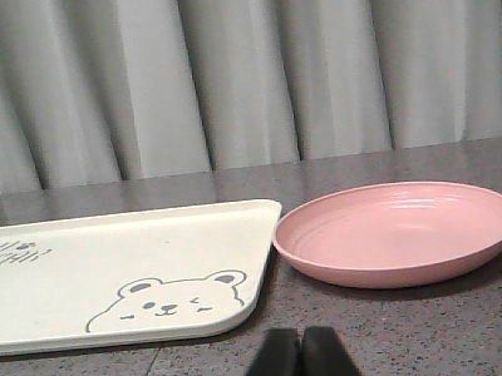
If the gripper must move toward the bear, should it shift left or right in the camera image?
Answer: left
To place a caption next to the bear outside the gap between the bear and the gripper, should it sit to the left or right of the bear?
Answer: left
